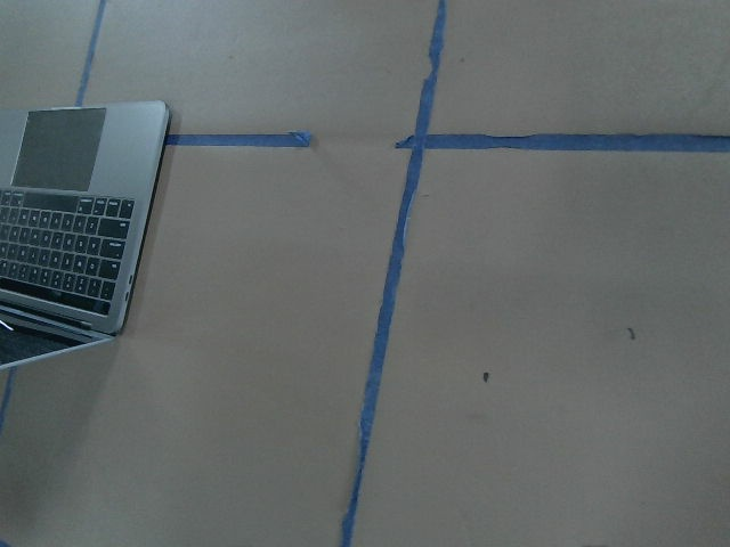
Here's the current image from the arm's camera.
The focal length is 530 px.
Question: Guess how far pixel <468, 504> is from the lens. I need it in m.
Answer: 0.304 m

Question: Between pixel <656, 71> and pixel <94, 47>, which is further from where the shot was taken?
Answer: pixel <94, 47>

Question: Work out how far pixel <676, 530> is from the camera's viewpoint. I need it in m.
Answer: 0.258 m

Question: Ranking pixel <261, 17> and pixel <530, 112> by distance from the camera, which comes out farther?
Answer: pixel <261, 17>

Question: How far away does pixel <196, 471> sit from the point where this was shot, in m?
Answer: 0.397 m

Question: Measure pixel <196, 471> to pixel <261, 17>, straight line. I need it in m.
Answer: 0.373 m

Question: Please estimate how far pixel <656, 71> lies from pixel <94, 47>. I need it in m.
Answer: 0.536 m

